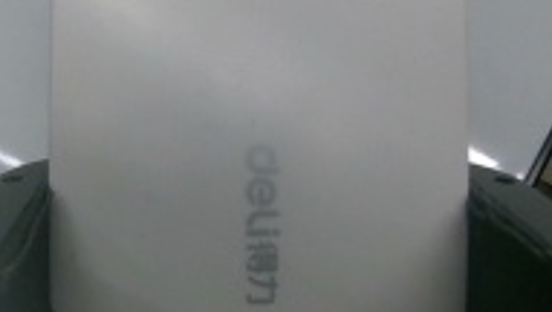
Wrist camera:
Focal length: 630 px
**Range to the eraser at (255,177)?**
85 mm.

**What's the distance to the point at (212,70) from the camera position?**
84 mm.

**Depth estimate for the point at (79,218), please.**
83 mm.

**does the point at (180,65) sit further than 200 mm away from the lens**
No.

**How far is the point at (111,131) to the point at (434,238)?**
47 mm.

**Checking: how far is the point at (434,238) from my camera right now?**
90 mm.

